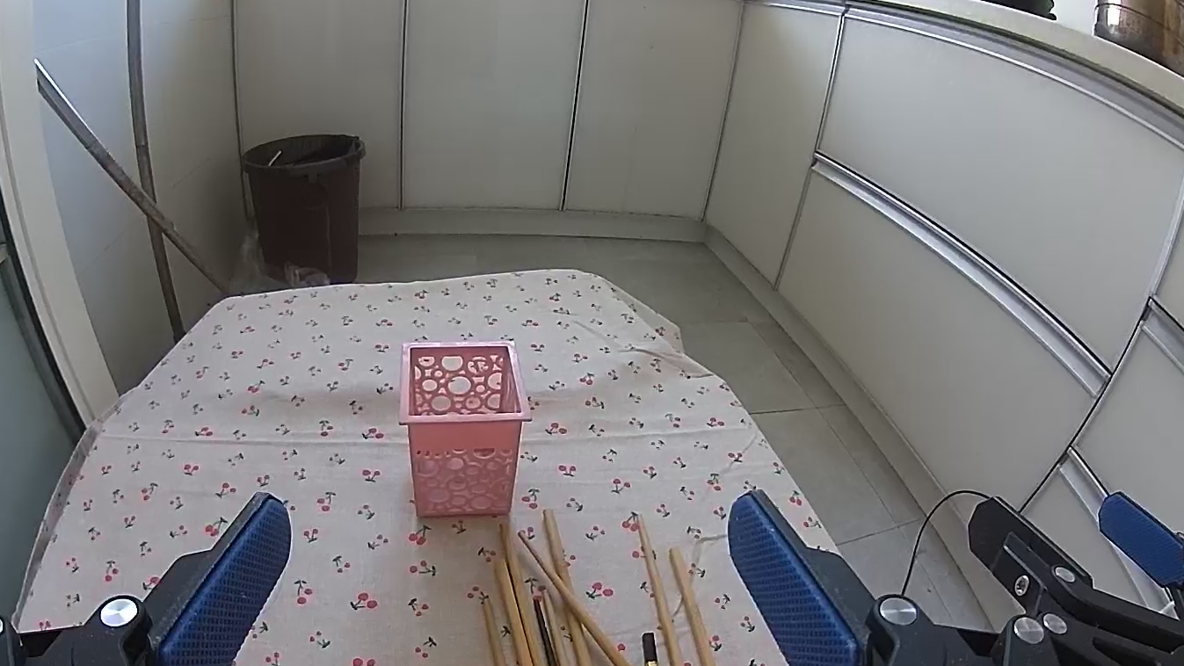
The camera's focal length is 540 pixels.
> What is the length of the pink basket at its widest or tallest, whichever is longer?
0.120 m.
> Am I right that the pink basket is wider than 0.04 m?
Yes.
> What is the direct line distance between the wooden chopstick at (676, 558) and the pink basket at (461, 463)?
0.163 m.
